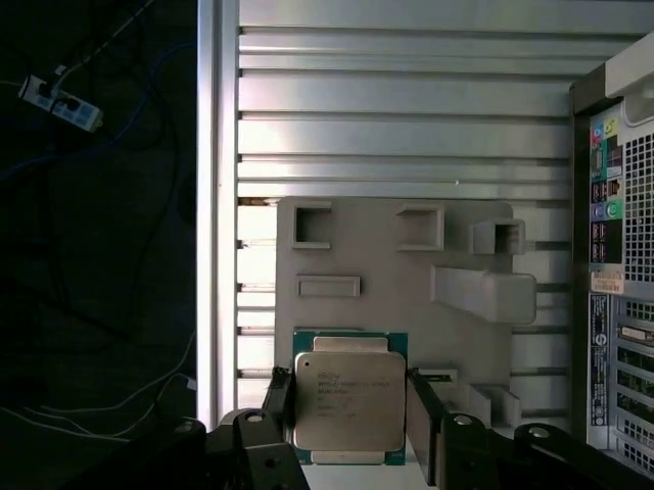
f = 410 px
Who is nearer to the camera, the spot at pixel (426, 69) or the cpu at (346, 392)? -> cpu at (346, 392)
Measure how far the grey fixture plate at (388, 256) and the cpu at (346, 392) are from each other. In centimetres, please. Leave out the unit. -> 22.6
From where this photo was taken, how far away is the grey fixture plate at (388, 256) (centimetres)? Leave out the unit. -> 36.6
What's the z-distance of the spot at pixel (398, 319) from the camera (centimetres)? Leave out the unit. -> 36.7
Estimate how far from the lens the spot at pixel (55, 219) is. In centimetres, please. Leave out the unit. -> 117.6
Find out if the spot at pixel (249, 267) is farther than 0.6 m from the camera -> No
